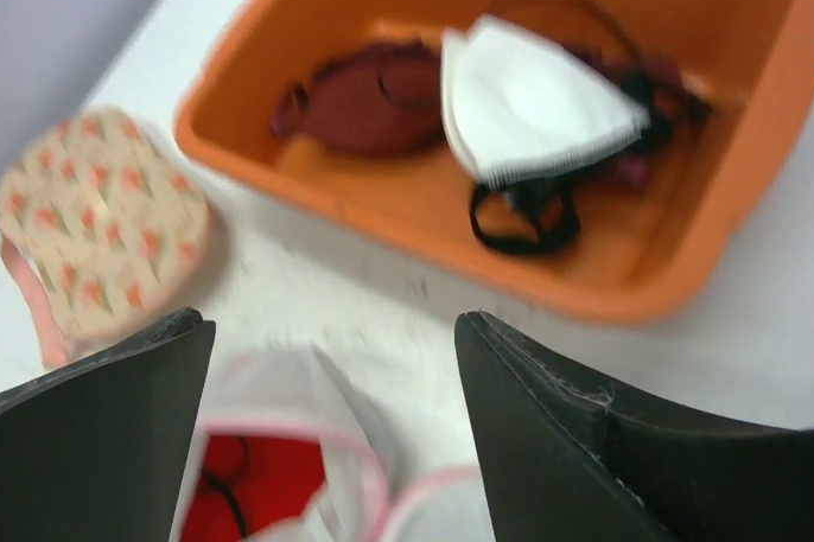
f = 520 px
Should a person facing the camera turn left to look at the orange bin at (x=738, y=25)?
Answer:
yes
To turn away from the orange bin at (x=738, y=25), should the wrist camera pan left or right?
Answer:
left
